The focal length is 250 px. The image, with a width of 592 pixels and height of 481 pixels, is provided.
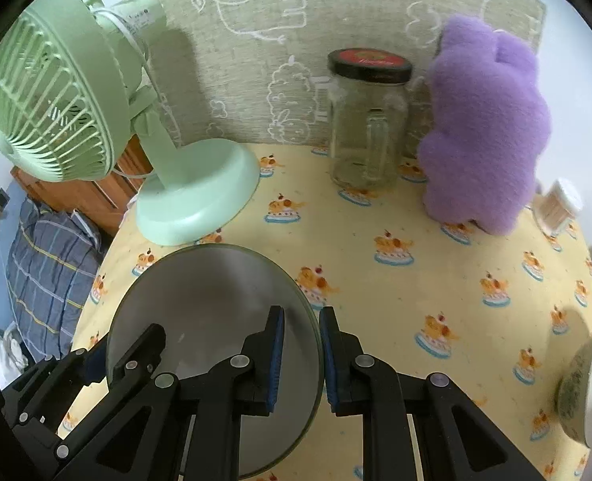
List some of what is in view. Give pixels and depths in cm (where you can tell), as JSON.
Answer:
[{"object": "bowl", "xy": [584, 385]}, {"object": "yellow-clothed counter", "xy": [381, 266], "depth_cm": 20.3}]

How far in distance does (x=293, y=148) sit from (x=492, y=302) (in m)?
0.288

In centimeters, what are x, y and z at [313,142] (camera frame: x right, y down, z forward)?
(2.2, -13.0, 30.6)

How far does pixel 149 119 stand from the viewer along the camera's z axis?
17.9 cm

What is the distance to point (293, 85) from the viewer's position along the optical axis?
24.6 centimetres

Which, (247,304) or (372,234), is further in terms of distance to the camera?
(372,234)

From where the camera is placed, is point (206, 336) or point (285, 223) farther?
point (285, 223)

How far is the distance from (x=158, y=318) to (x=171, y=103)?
30.7 centimetres

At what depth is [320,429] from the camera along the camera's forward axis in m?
0.138

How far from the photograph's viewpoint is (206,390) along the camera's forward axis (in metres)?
0.060

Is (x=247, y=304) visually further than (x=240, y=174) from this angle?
No

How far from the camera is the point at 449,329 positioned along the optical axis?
0.165 meters

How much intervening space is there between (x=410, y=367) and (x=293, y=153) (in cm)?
26.7

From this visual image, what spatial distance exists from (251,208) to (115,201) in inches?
19.31

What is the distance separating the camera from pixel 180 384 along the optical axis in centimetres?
6.6

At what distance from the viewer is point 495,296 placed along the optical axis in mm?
171

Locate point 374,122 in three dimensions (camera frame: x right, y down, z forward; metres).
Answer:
(0.060, -0.093, 0.169)

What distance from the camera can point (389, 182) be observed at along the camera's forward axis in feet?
0.789
